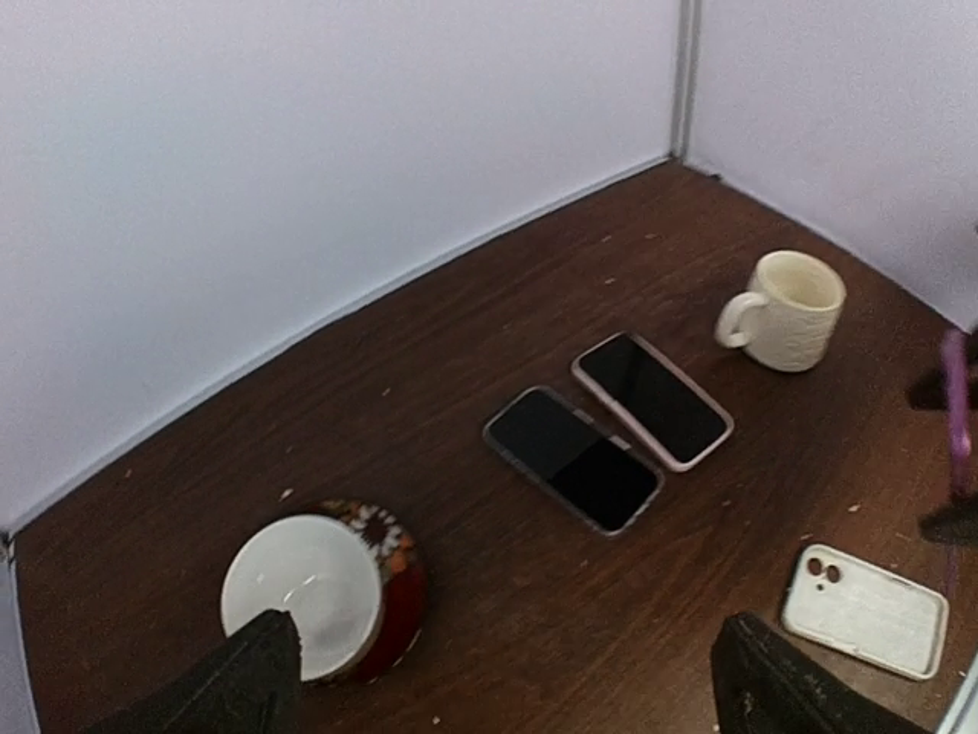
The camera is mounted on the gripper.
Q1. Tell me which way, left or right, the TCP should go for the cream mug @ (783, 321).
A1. right

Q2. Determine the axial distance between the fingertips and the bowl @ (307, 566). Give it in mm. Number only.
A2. 191

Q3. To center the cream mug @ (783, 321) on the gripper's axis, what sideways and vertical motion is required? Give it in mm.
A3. right: 259, down: 39

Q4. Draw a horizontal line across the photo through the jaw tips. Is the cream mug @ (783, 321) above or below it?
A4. Above.

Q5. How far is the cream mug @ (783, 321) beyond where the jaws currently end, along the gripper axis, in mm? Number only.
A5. 357

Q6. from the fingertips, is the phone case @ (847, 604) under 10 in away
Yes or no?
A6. No.

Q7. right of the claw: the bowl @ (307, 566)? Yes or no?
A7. No.

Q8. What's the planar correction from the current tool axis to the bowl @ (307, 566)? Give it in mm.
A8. left: 145, down: 176

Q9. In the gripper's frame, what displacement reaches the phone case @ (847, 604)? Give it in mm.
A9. right: 269, down: 203, forward: 157

